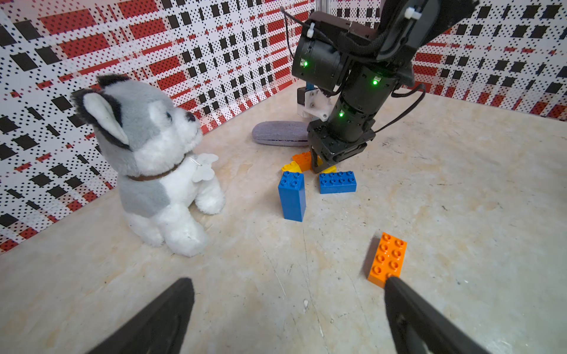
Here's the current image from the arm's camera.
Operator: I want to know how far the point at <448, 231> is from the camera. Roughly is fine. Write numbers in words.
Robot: two hundred ninety-five millimetres
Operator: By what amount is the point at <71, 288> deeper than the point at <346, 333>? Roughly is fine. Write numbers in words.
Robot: seventy-one millimetres
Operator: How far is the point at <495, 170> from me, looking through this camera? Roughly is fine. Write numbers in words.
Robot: three hundred sixty millimetres
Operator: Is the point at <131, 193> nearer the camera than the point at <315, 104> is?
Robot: yes
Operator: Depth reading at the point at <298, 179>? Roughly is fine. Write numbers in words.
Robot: two hundred ninety-three millimetres
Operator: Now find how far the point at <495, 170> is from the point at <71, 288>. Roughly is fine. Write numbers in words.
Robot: seven hundred twenty-five millimetres
